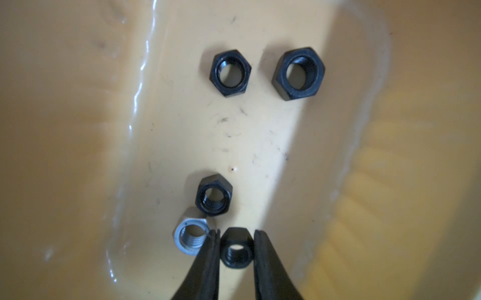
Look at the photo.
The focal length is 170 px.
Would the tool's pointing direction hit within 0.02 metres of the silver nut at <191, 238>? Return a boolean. false
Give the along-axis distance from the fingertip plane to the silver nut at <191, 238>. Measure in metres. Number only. 0.011
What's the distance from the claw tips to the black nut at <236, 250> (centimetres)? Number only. 0.5
